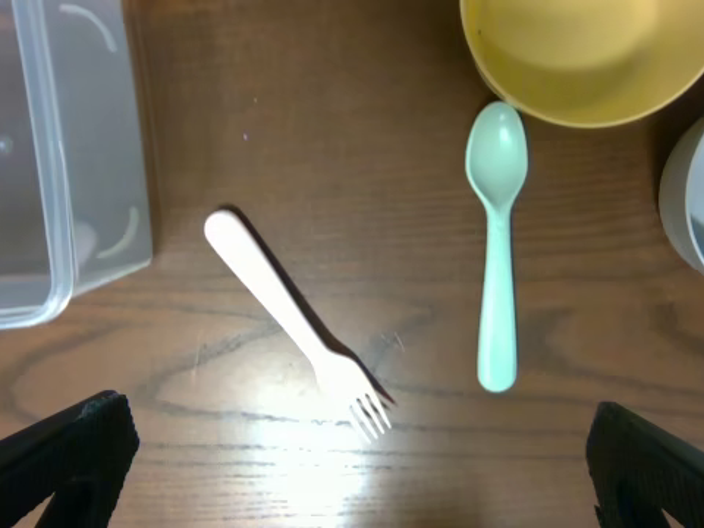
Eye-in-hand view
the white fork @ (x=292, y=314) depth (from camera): 27.9 cm
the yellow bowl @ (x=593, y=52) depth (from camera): 25.1 cm
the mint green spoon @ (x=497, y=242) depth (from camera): 26.3 cm
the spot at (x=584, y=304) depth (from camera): 27.0 cm
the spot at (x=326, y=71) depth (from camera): 26.5 cm
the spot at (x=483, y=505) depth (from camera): 29.0 cm
